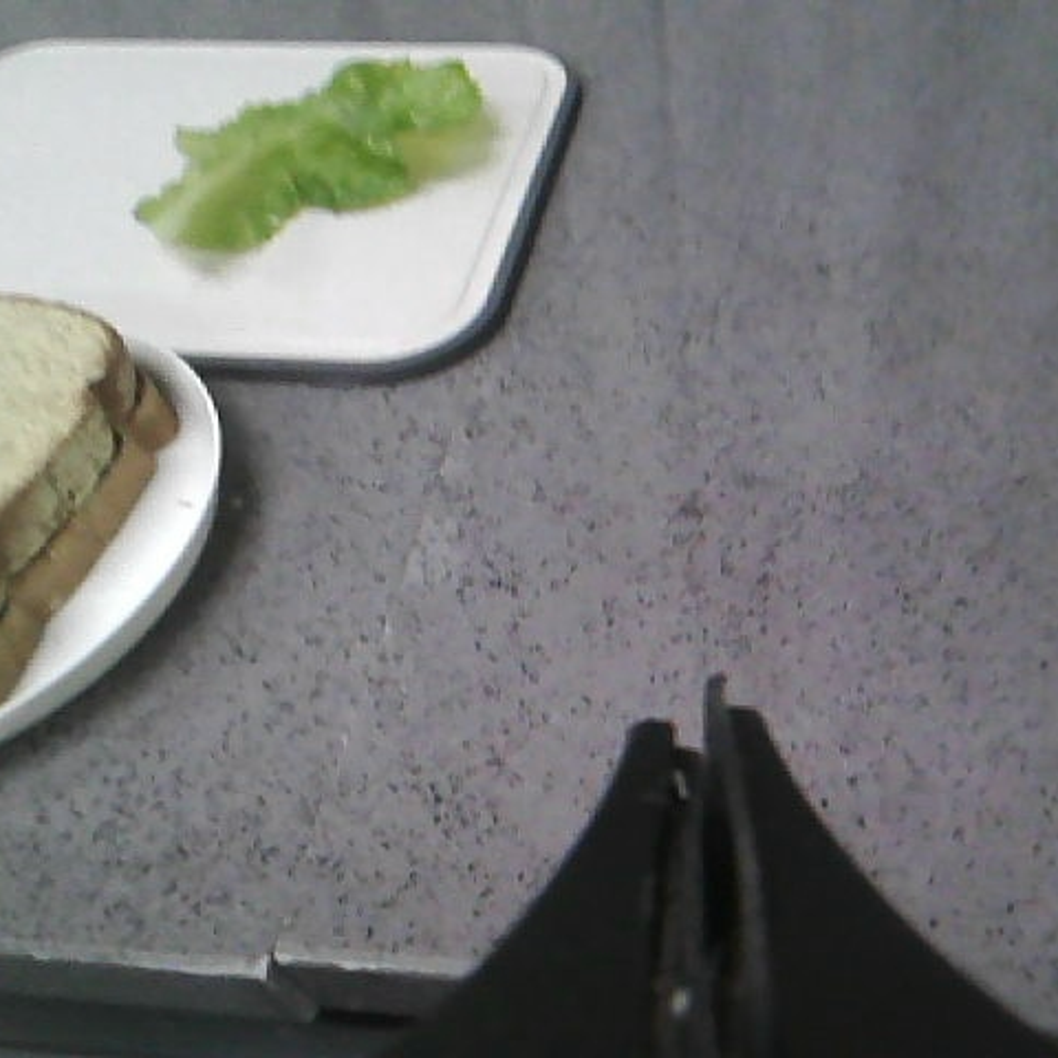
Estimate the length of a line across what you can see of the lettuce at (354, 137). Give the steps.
Actual span ≈ 14.6 cm
Endpoints: (136, 210), (479, 96)
Span in the image = sqrt((479 - 136)^2 + (210 - 96)^2) = 361 px
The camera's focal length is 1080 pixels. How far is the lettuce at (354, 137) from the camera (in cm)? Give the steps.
Distance = focal length * actual span / span in the image = 1080 * 14.6 / 361 = 43.7 cm
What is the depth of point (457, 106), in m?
0.466
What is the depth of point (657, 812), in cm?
9.1
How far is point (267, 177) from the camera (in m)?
0.444
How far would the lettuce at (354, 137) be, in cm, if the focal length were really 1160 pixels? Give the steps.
Distance = focal length * actual span / span in the image = 1160 * 14.6 / 361 = 46.9 cm
